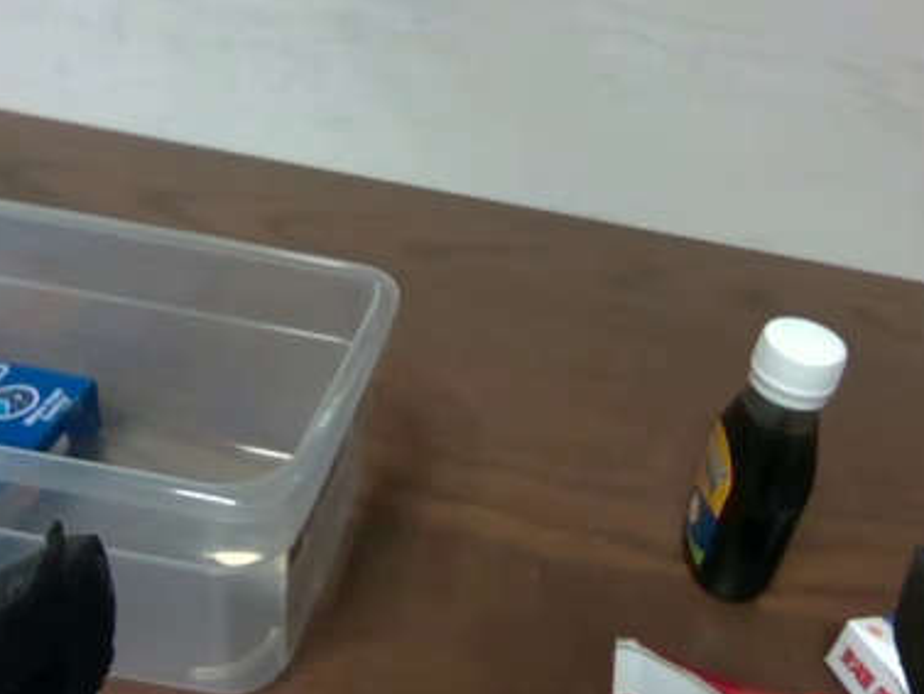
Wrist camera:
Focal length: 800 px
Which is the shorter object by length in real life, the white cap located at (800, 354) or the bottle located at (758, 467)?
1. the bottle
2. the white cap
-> 2
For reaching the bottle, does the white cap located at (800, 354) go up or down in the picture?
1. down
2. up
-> 1
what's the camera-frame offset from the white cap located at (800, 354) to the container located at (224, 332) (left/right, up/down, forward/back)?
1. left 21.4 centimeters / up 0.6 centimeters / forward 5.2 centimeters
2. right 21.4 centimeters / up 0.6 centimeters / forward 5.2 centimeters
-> 1
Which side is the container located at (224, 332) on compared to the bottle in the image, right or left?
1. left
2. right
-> 1
